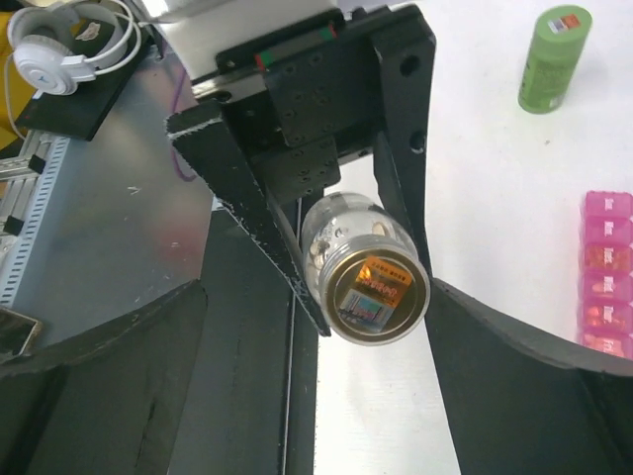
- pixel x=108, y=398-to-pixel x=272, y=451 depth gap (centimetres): 32.3
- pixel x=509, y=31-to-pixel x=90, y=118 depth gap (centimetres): 16.2
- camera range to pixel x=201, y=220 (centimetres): 55.0
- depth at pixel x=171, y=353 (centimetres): 11.2
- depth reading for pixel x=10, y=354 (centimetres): 53.0
